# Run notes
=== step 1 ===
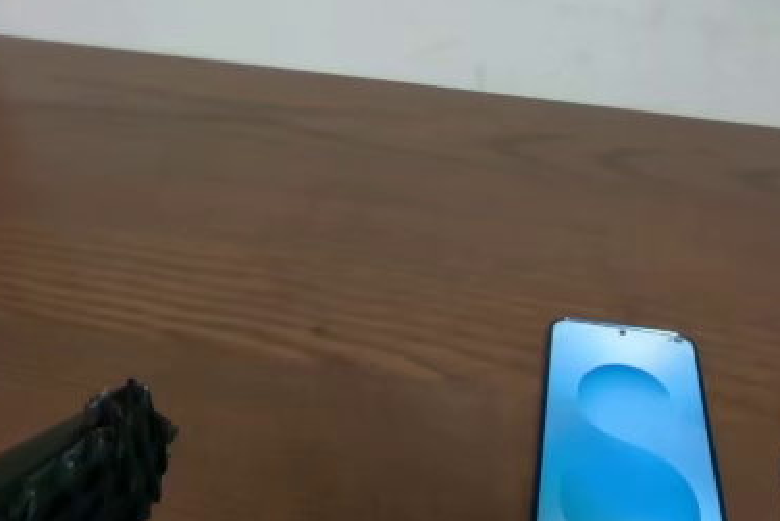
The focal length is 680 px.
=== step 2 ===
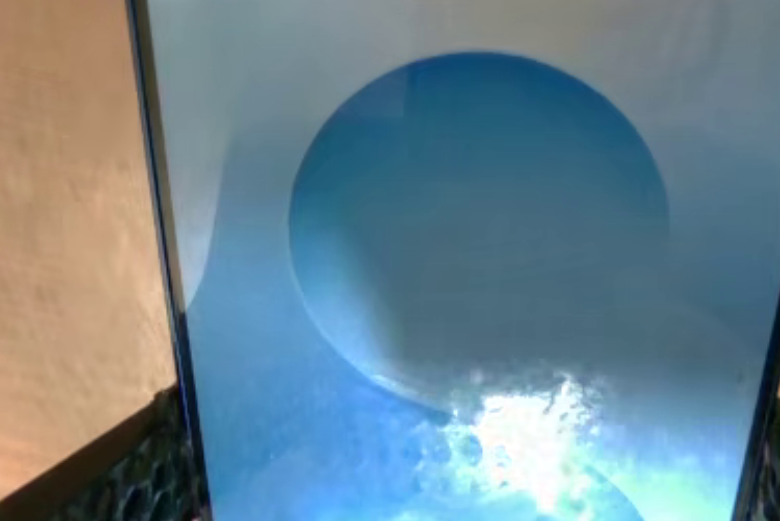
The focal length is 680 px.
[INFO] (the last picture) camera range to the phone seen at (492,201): 3.0 inches
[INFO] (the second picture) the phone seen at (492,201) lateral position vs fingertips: 0.1 inches to the right
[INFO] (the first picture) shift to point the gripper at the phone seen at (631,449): 2.6 inches to the right and 5.9 inches down
